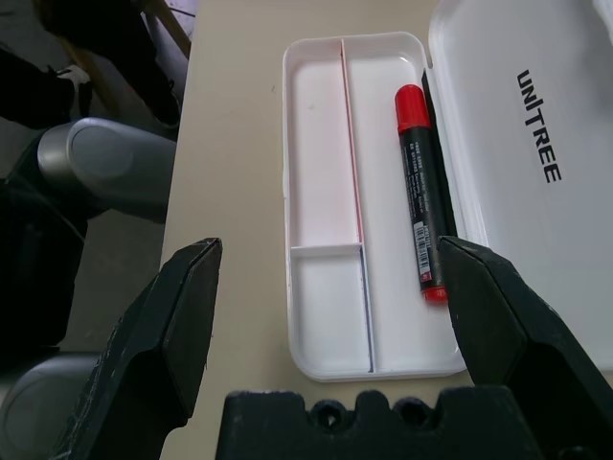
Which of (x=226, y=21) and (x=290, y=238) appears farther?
(x=226, y=21)

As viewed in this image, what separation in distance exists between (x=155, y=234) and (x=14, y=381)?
73.5cm

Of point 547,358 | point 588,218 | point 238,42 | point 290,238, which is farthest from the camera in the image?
point 238,42

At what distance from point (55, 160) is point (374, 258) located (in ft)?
1.054

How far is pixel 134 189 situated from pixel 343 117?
259mm

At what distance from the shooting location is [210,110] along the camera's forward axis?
0.239 meters

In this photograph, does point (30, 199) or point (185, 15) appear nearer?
point (30, 199)

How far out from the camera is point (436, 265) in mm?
180

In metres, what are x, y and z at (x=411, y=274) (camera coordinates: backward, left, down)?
(-0.189, -0.055, 0.023)

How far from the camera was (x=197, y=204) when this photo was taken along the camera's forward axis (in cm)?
21.6

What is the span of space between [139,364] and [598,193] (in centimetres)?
14.8

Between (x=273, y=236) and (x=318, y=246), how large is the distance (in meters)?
0.028

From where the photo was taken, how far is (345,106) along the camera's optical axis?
0.758 feet

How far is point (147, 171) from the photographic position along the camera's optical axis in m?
0.400

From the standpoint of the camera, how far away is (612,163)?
0.403ft

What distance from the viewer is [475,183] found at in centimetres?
18.9

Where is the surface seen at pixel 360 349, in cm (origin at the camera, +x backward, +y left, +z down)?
(-17.8, -2.8, 5.7)

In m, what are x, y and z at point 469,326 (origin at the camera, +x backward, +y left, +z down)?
(-0.098, -0.044, 0.025)

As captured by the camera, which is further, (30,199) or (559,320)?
(30,199)

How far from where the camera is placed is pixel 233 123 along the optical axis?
0.769ft

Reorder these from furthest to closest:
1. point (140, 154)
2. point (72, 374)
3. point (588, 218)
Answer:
point (140, 154) > point (72, 374) > point (588, 218)

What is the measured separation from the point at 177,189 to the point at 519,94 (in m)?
0.181

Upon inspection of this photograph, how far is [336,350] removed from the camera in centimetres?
17.9
